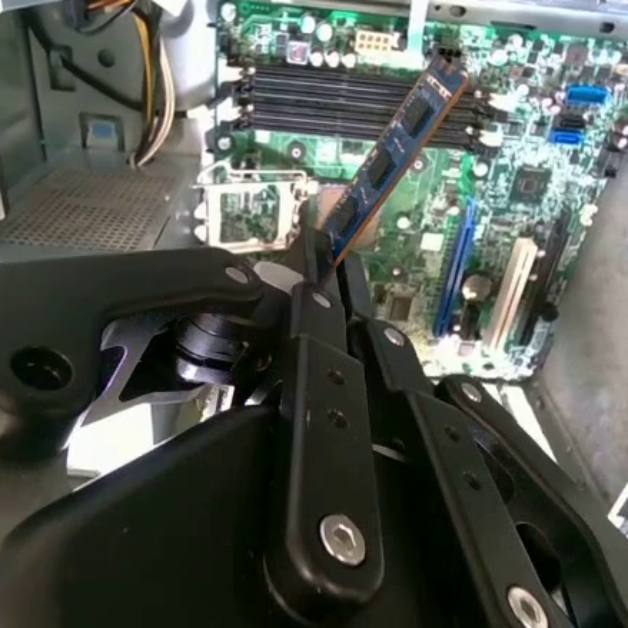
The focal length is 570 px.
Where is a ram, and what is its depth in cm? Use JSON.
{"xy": [404, 135], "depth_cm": 14.7}
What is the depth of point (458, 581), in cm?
6.6
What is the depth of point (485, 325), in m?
0.41
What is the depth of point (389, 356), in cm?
11.3
